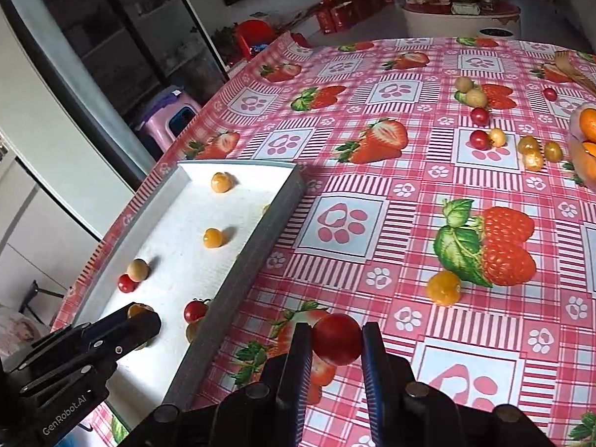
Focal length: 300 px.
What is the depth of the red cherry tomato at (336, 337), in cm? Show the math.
Real span ≈ 2.0 cm
Edge pixels: (333, 313), (340, 366)
Apparent span = √((340 − 333)² + (366 − 313)²) = 53 px
Distance = focal length × real span / apparent span = 300 × 2.0 / 53 = 11.3 cm
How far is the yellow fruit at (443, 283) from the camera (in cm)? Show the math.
Real span ≈ 2.3 cm
Edge pixels: (443, 271), (443, 305)
Apparent span = 305 − 271 = 34 px
Distance = focal length × real span / apparent span = 300 × 2.3 / 34 = 20.3 cm
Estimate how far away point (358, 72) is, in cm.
45.0
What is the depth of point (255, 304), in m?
0.251
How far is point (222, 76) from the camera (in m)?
1.757
